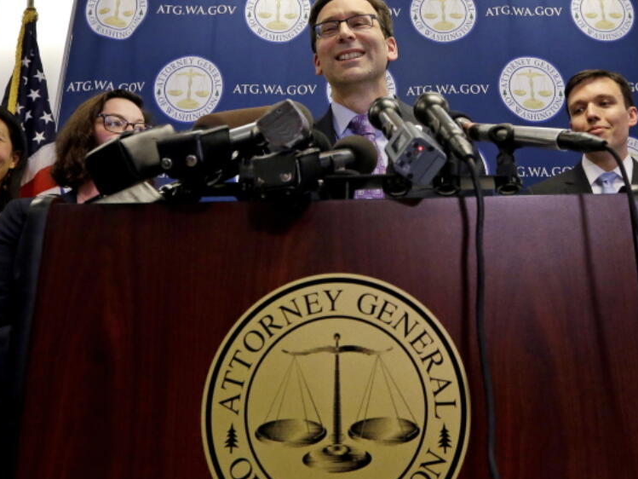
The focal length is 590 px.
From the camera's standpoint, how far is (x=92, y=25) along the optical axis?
3352 millimetres

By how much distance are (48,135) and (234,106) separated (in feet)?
3.15

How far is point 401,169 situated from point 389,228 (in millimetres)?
76

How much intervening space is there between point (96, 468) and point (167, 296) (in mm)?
213

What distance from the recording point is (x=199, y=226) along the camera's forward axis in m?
0.76

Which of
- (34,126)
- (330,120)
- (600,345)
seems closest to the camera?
(600,345)

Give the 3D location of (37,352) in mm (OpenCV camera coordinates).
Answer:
(-348, 140, 739)

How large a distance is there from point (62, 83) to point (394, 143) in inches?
120

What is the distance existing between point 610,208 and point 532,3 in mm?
3029

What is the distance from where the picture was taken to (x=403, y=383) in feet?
2.26

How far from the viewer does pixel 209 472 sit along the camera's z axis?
0.67 m

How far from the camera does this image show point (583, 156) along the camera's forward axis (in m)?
2.29

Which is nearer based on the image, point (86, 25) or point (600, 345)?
point (600, 345)

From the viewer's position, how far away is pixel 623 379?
2.25ft

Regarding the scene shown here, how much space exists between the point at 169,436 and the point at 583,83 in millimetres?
2048

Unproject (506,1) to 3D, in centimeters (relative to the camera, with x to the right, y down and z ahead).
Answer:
(107, -135, 337)

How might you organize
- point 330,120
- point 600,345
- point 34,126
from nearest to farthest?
point 600,345 → point 330,120 → point 34,126

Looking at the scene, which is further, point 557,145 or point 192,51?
point 192,51

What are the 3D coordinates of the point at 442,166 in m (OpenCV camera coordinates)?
(0.16, -0.09, 0.74)

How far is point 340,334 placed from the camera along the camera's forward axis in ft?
2.31

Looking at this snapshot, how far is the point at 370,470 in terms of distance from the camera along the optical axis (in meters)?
0.66

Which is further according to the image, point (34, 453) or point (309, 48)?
point (309, 48)

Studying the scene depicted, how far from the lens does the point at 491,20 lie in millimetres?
3332
